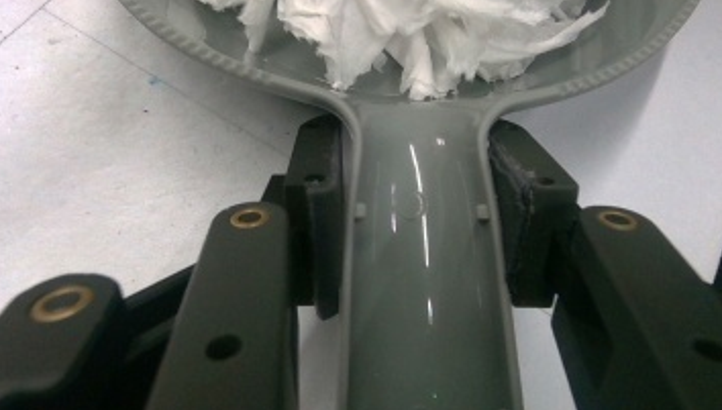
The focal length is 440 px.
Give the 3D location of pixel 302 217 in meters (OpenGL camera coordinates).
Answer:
(-0.010, -0.002, -0.080)

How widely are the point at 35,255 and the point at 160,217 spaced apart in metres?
0.029

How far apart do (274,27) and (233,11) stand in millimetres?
14

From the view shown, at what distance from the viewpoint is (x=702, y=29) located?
0.457 ft

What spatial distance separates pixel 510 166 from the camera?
0.282 ft

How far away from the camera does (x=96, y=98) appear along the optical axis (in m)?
0.122

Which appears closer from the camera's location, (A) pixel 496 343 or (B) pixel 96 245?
(A) pixel 496 343

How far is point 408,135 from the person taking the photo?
9.5cm

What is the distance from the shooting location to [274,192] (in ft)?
0.296

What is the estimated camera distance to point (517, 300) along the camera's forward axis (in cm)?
8.4

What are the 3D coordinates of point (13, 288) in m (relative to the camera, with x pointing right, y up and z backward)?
(-0.080, -0.019, -0.106)

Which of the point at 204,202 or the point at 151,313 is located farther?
the point at 204,202

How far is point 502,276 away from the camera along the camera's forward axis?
8.0cm

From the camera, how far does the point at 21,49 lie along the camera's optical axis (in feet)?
0.412

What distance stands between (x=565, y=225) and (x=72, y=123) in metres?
0.123

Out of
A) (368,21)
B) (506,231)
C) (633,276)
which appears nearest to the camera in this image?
(633,276)

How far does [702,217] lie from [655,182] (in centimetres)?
1.5

